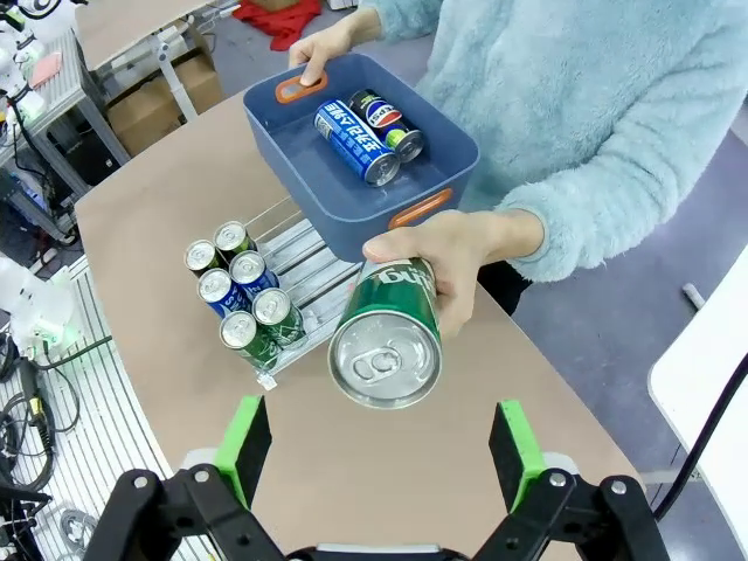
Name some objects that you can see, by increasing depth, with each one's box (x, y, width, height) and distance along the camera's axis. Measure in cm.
1. blue soda can: [314, 99, 86, 87], 49.7 cm
2. black soda can: [349, 89, 76, 73], 50.2 cm
3. blue soda can: [198, 269, 52, 49], 55.7 cm
4. blue soda can: [229, 250, 50, 50], 56.7 cm
5. white wire rack: [247, 198, 114, 192], 70.1 cm
6. white wire rack: [0, 257, 217, 304], 74.5 cm
7. cardboard box: [108, 41, 116, 116], 171.6 cm
8. red cloth: [233, 0, 88, 51], 237.1 cm

